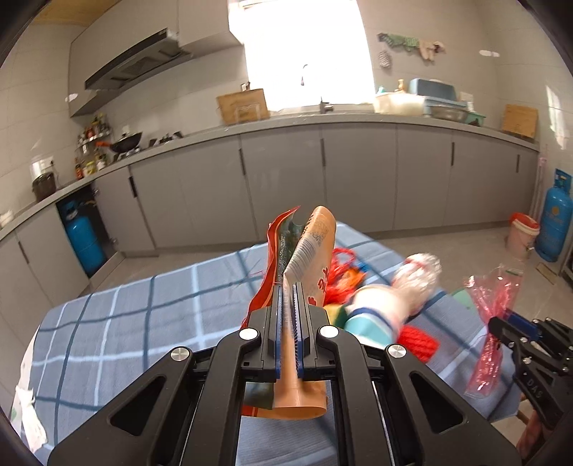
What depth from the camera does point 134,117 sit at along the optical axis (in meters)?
1.493

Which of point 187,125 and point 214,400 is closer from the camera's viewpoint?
point 214,400

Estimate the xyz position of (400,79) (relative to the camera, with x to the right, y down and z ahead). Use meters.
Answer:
(0.822, -1.098, 1.115)

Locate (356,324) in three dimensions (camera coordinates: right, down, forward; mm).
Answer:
(73, 90, 203)

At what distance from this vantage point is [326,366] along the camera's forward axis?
65 mm

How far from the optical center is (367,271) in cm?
38.2

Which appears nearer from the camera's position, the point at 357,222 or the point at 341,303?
the point at 341,303

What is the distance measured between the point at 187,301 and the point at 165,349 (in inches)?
4.22

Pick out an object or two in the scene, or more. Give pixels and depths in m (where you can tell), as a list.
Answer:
- orange snack wrapper (311,258): 0.155 m
- clear bag (419,274)
- pink bin (521,235)
- blue gas cylinder (555,222)

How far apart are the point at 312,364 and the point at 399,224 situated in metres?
1.394

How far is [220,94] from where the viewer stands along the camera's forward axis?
1424mm

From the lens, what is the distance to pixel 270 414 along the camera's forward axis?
0.079 m

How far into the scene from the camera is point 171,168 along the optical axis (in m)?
1.175

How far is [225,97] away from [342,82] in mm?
876

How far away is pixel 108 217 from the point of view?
1.363 m

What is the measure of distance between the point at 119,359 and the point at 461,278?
1404mm

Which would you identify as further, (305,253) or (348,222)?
(348,222)

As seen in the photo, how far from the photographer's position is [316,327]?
0.283 ft
